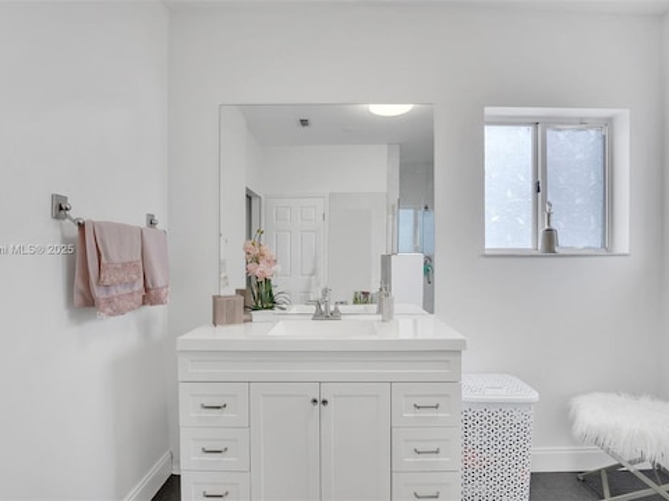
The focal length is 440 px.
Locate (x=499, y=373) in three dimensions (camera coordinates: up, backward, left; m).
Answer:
(-0.64, -2.26, -0.86)

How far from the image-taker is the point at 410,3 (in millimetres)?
2207

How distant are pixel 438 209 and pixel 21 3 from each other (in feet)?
6.00

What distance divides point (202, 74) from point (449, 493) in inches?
87.9

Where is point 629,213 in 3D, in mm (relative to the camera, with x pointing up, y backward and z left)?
(194, -2260, -1545)

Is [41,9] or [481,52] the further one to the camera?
[481,52]

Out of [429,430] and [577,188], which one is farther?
[577,188]

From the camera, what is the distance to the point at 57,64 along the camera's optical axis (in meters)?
1.48

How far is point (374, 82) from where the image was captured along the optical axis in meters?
2.25

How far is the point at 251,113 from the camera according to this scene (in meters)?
2.26

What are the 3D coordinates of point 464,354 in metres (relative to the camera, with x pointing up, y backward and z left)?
(-0.55, -2.29, -0.69)

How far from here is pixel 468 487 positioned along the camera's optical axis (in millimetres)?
1942

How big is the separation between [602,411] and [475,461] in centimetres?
60

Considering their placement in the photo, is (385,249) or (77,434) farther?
(385,249)

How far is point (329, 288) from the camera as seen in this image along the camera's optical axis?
88.2 inches

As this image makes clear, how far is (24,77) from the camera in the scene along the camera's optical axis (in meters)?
1.34

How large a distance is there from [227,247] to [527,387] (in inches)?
63.3

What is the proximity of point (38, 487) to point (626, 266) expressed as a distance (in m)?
2.70

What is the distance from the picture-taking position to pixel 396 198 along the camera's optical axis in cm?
221

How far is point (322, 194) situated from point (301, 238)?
249 millimetres

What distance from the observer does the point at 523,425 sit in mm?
1943
